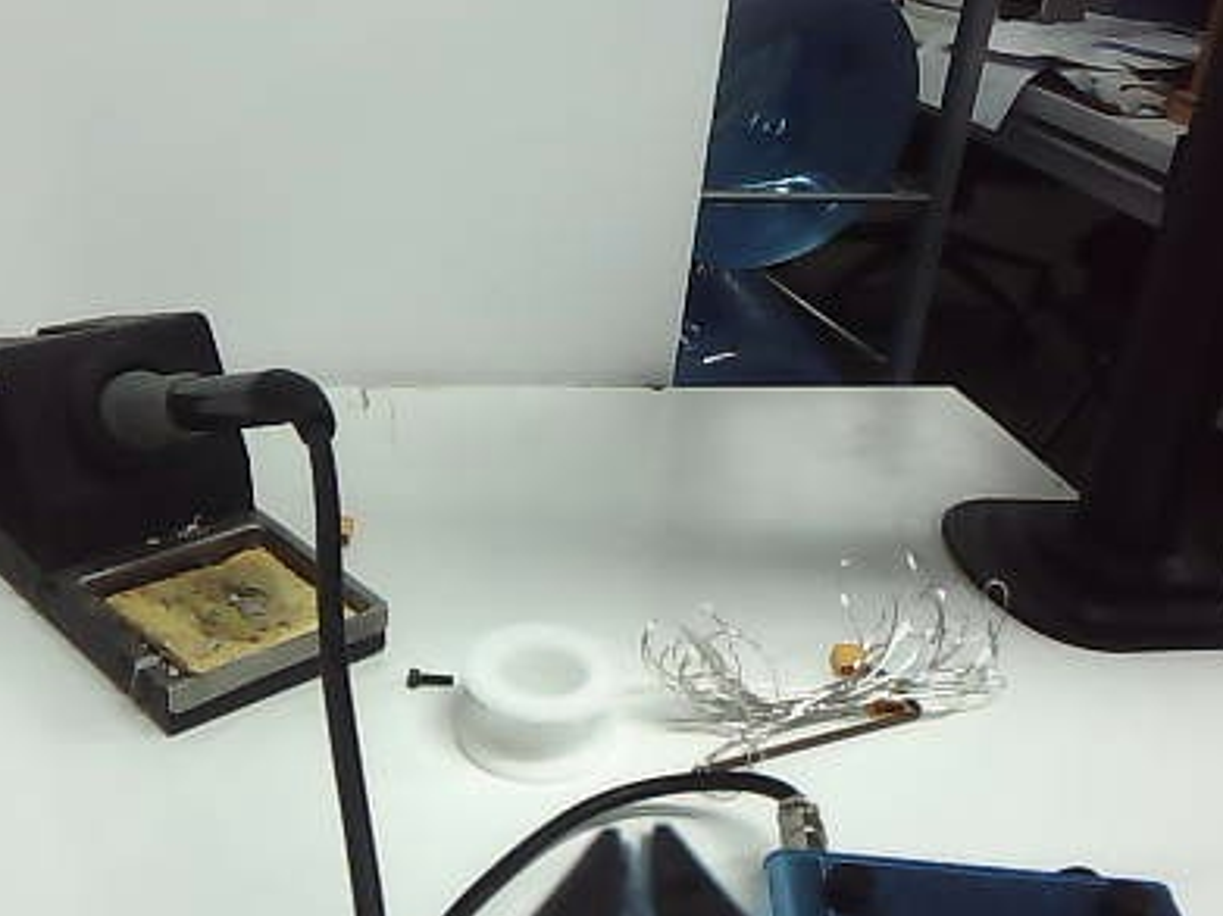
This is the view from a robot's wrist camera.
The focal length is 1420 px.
Q: Not the length, the width: how wide is the tape roll?
a. 0.076 m b. 0.043 m
A: b.
Q: What distance is the tape roll from the camera at?
a. 0.391 m b. 0.086 m c. 0.183 m d. 0.040 m
A: a.
